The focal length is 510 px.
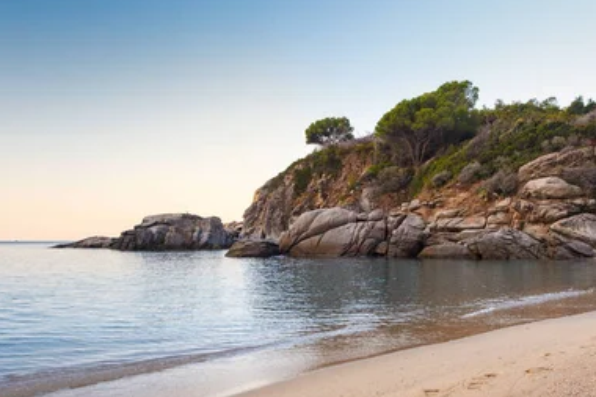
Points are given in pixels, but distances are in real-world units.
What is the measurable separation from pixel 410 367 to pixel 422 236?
39.1 meters

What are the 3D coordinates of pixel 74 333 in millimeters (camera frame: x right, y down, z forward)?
(-6158, 3726, 13703)

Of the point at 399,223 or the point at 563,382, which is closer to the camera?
the point at 563,382

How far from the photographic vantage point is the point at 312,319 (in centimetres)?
1571

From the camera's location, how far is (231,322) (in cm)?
1553

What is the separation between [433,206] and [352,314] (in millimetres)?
37878

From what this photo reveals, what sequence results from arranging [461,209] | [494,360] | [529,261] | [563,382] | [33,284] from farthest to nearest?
[461,209] > [529,261] > [33,284] > [494,360] > [563,382]

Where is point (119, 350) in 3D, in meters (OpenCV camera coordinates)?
(-4.20, 3.59, 11.70)

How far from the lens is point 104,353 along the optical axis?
11.4 meters

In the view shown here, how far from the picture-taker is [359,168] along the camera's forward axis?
72.3 metres

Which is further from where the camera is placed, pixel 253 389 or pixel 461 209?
pixel 461 209

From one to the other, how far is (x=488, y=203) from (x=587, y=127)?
12.9m

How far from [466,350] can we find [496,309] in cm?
721

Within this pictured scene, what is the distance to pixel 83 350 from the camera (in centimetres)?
1167

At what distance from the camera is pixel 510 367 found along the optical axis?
805cm

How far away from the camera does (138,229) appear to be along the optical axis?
74721 millimetres

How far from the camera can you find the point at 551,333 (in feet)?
37.0

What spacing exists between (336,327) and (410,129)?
53779 millimetres

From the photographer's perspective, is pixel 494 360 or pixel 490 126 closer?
pixel 494 360

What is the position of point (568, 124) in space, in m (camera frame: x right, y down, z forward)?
(27.32, -7.31, 52.67)

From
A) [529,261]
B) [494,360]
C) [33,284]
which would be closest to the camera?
[494,360]

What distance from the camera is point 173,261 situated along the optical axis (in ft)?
166

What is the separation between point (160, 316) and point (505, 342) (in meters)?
11.1
